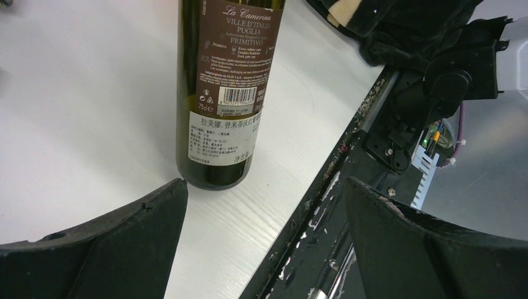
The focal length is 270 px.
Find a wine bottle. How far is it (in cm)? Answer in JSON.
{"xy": [228, 32], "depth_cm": 16.8}
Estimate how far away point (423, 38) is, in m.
0.409
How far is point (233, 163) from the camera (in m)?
0.231
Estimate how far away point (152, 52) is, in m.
0.318
